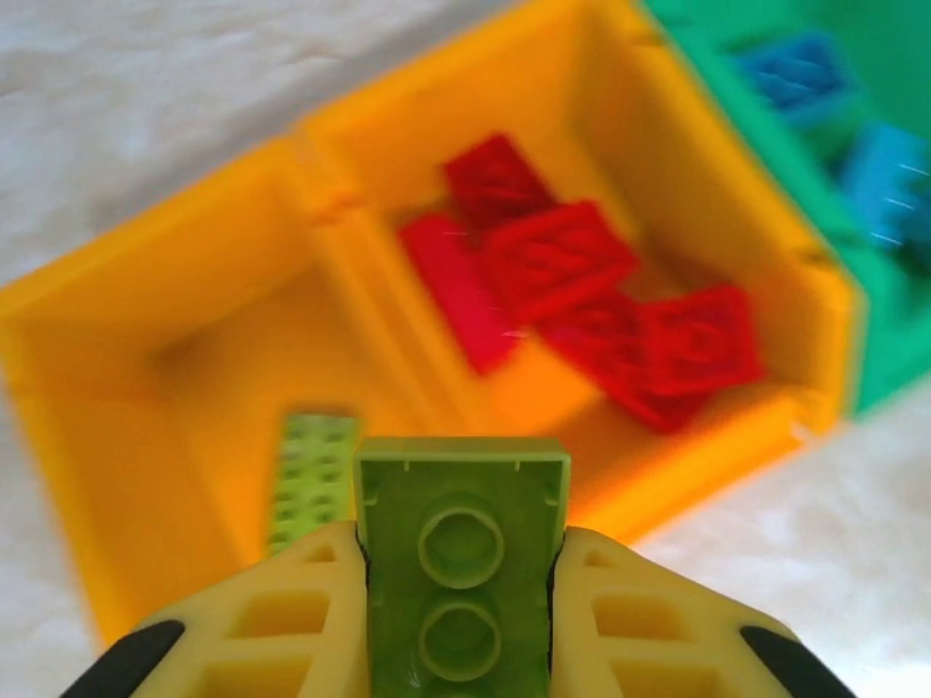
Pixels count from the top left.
Question: A robot reported the red lego located at (554, 261) as the more distant object compared with the lime green lego located at (460, 515). Was that report accurate?
Answer: Yes

Question: If a point cloud filter discards everything nearer than a cutoff distance, which of the lime green lego located at (460, 515) or the red lego located at (554, 261) could survive while the other is cut?
Answer: The red lego

Question: If the photo were a map with north at the top, would the red lego located at (554, 261) be south of the lime green lego located at (460, 515)?
Answer: No

